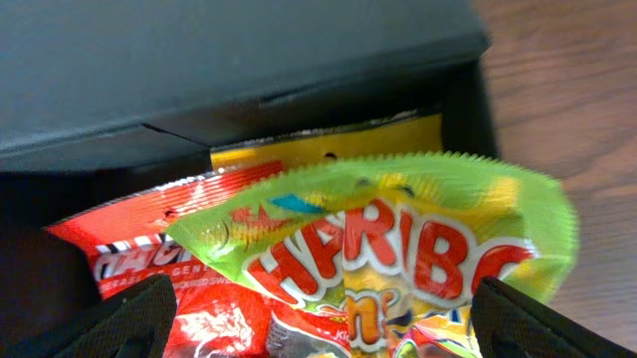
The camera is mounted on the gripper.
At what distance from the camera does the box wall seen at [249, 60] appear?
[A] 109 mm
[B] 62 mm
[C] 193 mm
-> A
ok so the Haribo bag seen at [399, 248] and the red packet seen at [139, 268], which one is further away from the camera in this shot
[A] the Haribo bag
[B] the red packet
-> B
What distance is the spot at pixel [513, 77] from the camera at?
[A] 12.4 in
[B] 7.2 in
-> B
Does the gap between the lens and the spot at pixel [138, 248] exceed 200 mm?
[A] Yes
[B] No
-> B
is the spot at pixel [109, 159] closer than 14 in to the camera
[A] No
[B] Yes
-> B
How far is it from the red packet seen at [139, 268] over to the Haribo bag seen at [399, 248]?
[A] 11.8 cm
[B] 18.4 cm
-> A
